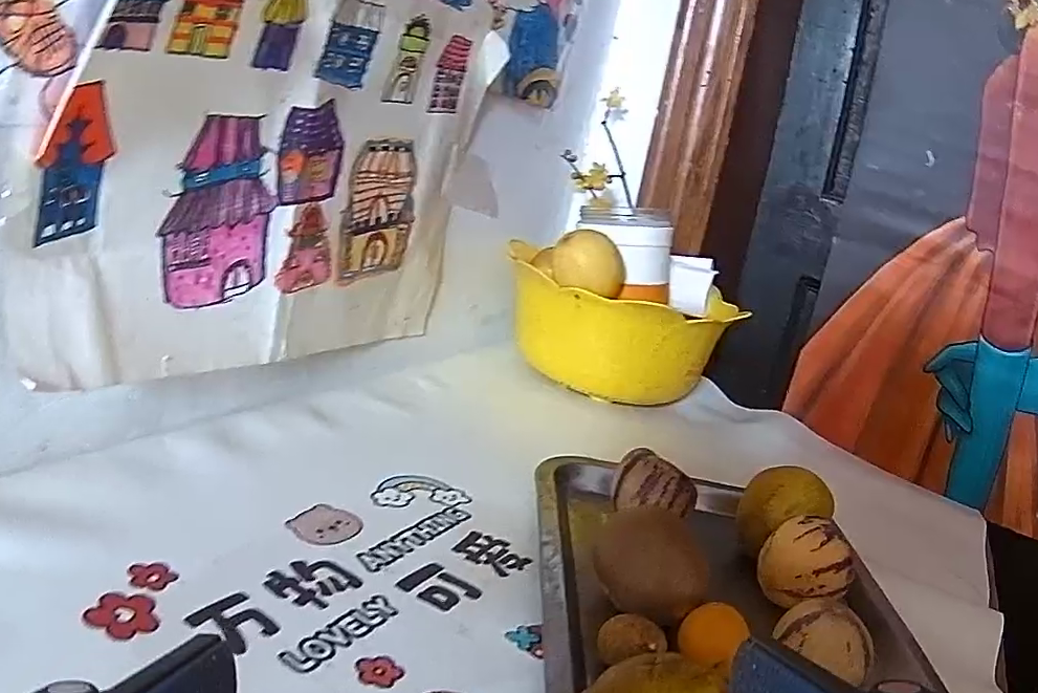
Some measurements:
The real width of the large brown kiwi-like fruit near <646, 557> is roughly 4.8 cm.
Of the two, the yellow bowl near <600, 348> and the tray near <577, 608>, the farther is the yellow bowl.
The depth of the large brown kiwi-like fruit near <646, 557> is 34.4 cm.
